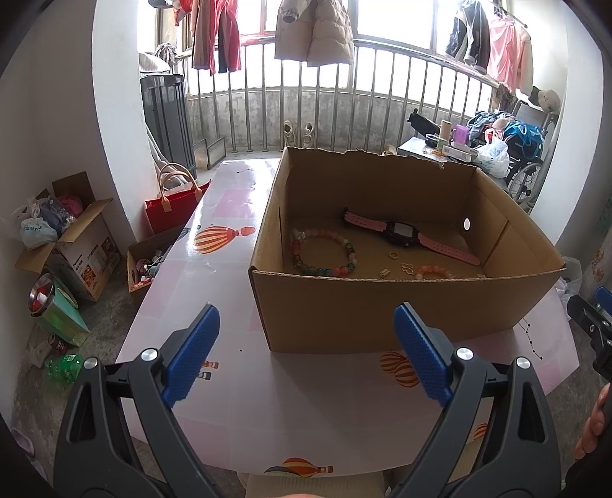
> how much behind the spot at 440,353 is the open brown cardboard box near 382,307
Estimated 7.5cm.
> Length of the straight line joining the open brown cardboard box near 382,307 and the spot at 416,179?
Best guess: 23.9cm.
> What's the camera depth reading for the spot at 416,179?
30.6cm.
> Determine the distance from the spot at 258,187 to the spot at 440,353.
approx 40.8cm
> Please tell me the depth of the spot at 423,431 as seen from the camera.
Roughly 13.2cm.
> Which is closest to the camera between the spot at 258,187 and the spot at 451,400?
The spot at 451,400, I think.
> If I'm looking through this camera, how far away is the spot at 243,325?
The spot at 243,325 sits about 21.4cm away.
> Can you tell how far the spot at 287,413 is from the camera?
Somewhere near 15.2cm.
